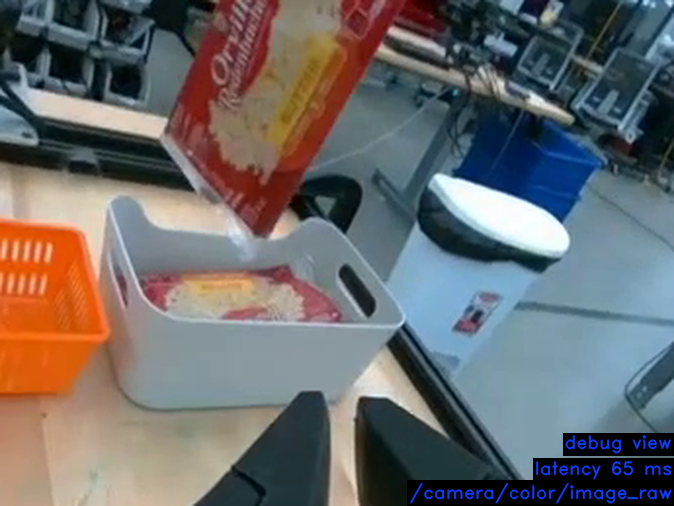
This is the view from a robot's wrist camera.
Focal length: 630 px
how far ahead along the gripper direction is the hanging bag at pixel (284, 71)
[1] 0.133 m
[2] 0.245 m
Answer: 2
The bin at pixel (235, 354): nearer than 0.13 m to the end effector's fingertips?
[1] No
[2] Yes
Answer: 1
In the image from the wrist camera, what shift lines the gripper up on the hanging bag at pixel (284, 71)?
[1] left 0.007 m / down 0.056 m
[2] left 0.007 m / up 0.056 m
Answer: 2
